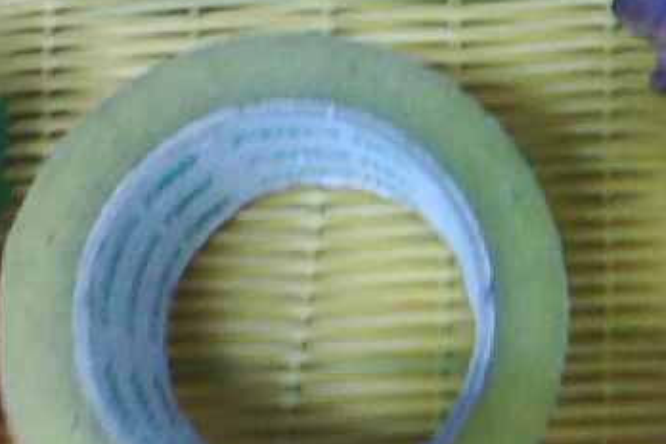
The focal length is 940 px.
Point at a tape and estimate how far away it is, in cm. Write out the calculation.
Location: (238, 121)
Endpoints: (28, 193), (539, 432)
Size in the image = sqrt((539 - 28)^2 + (432 - 193)^2) = 564 px
True size: about 11.1 cm
Distance = focal length * true size / size in the image = 940 * 11.1 / 564 = 18.5 cm
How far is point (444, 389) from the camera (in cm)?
23.2
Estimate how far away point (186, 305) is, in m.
0.237
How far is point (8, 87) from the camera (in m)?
0.242
